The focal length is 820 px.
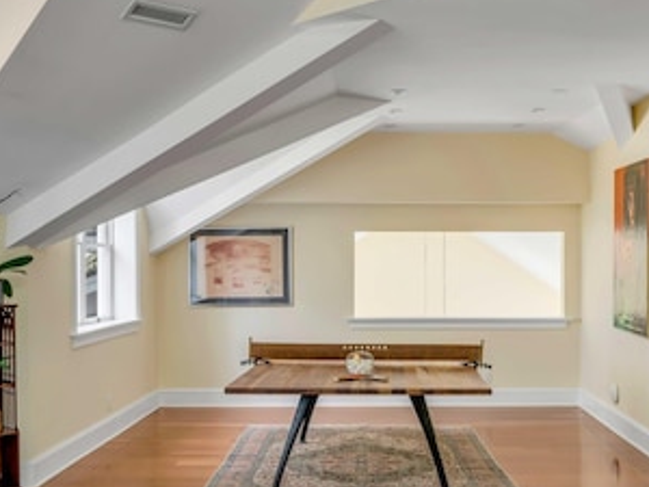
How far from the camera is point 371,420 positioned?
6.85 m

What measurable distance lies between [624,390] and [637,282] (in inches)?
37.1

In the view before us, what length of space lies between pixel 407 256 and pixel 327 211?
34.8 inches

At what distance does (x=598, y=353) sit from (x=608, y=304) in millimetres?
544

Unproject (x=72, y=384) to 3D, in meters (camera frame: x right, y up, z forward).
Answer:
(-1.70, -0.95, 5.63)

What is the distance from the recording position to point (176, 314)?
25.5 ft

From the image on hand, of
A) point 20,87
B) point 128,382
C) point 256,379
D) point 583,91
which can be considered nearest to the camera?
point 20,87

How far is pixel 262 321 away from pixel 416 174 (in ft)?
6.55

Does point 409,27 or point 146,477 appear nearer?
point 409,27

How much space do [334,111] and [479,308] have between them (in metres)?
3.02

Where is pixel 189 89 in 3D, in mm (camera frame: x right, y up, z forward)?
(-684, 783, 4239)

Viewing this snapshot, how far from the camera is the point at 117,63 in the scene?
146 inches

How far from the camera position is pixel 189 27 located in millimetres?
3536

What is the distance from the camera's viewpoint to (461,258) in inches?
307

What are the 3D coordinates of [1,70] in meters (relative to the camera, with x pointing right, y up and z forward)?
(-1.34, 0.72, 3.52)

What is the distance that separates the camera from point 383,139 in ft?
24.5

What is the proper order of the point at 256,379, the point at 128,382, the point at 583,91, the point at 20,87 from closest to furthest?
the point at 20,87 → the point at 256,379 → the point at 583,91 → the point at 128,382

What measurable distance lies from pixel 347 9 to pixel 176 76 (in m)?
0.95

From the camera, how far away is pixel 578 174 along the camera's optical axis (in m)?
7.37

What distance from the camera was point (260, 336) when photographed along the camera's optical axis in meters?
7.76

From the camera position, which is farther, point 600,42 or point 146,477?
point 146,477

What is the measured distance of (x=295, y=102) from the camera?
513cm

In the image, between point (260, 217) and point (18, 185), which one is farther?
point (260, 217)
